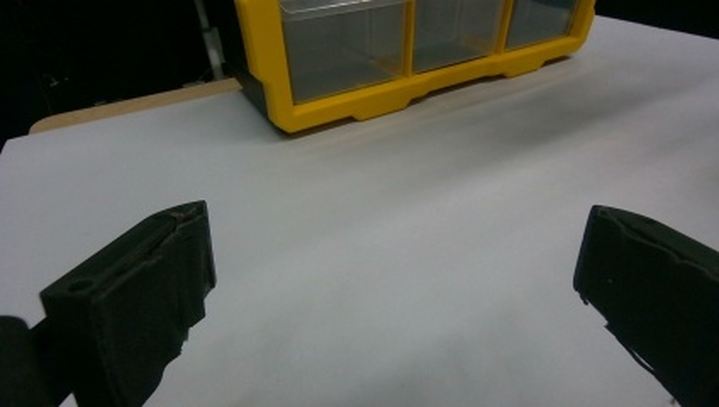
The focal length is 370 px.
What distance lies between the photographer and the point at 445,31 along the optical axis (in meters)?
0.34

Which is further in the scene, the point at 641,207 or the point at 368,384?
the point at 641,207

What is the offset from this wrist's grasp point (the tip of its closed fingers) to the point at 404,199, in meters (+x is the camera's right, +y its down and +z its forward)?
(0.021, -0.011, 0.136)

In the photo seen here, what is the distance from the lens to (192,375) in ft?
0.53

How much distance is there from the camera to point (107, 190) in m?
0.27

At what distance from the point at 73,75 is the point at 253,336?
1294 millimetres

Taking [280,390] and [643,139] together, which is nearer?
[280,390]

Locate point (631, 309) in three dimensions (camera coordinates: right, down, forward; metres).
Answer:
(0.054, 0.021, 0.073)

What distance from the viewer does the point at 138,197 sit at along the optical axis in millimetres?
257

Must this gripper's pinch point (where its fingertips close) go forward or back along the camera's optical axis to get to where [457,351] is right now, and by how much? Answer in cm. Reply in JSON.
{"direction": "forward", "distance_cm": 5.3}

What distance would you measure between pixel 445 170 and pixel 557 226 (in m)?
0.09

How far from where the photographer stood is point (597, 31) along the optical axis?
52.2 centimetres

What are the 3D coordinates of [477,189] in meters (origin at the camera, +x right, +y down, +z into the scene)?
(0.082, -0.010, 0.257)

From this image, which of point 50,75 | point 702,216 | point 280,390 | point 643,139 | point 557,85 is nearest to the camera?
point 280,390

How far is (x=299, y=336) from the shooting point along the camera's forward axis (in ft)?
0.57

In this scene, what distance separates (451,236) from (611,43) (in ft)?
1.47

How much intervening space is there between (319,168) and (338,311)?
4.98 inches

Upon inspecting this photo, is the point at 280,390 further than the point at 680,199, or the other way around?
the point at 680,199

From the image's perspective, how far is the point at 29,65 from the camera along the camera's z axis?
0.98 m

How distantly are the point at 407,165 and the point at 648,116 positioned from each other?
9.33 inches

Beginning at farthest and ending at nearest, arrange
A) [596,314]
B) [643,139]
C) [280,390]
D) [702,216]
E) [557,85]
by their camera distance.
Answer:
[557,85] → [643,139] → [702,216] → [596,314] → [280,390]

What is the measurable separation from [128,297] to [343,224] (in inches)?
6.76

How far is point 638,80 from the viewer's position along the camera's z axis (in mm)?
392

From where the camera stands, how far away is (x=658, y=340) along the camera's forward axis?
68 millimetres

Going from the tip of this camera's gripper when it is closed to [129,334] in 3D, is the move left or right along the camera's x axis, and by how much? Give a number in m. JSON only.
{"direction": "left", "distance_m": 0.049}

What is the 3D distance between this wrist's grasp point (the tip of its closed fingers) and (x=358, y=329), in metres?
0.08

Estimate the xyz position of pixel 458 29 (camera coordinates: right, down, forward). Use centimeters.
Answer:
(9.5, -16.7, 35.2)
